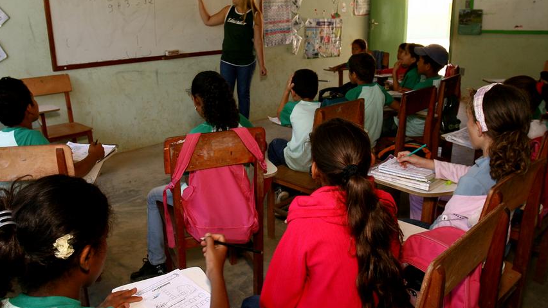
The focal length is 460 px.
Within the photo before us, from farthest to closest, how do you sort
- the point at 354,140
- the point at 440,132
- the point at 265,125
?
1. the point at 265,125
2. the point at 440,132
3. the point at 354,140

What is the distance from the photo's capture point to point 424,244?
3.99 ft

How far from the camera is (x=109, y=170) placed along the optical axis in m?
4.03

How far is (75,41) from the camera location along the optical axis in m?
3.99

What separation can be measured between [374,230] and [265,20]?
4.75 m

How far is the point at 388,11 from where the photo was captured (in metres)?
6.58

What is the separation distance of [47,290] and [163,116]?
4023mm

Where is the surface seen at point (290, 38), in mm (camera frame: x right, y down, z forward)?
(207, -1462, 5818)

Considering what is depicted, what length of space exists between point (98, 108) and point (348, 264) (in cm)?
374

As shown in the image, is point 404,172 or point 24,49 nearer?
point 404,172

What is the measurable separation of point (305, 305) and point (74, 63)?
3.61m

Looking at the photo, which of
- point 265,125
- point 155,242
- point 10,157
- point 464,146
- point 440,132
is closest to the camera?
point 10,157

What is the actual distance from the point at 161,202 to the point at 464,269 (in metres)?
1.55

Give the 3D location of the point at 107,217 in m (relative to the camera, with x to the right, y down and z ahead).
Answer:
(-0.36, 0.14, 0.98)

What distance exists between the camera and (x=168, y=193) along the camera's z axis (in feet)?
7.08

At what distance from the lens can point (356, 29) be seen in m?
6.60

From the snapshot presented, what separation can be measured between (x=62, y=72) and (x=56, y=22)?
1.41 feet

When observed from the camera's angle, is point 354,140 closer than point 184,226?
Yes

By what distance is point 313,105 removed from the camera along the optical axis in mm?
2643

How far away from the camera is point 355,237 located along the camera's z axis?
3.61ft

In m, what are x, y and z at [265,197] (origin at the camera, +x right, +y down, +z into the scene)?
(-0.06, 0.31, 3.25)

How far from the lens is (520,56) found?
236 inches
